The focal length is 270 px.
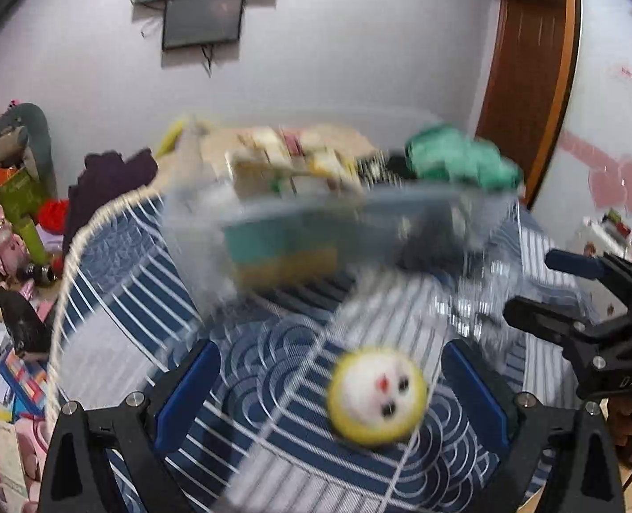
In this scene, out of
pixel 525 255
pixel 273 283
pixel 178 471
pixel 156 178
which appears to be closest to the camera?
pixel 178 471

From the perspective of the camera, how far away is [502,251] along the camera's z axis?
8.67 inches

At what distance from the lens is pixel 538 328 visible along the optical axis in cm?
10.2

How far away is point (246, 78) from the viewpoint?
47.47 inches

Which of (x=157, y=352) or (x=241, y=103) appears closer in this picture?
(x=157, y=352)

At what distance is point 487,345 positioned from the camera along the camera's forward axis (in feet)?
0.495

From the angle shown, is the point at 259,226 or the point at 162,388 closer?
the point at 162,388

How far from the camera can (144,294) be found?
0.540 feet

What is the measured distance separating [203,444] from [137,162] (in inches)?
31.22

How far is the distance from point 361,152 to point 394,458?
29.2 cm

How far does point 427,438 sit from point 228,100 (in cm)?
157.0

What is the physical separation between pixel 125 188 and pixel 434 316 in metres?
0.717

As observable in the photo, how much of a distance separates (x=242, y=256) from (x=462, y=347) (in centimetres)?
11.6

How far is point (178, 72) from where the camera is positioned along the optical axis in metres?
1.034

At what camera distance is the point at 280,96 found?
134.5 cm

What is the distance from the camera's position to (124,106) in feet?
3.303

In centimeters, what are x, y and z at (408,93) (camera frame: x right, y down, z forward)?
(62.6, -114.1, 157.6)

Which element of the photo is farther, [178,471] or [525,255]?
[525,255]

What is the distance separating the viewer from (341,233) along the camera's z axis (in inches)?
6.23

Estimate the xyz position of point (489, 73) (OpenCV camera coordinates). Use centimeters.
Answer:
(138.6, -153.6, 152.4)

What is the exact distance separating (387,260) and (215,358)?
0.141 metres

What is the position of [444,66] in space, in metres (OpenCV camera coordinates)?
(0.919, -1.422, 1.486)

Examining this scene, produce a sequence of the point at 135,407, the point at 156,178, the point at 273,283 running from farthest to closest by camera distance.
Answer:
the point at 156,178, the point at 273,283, the point at 135,407
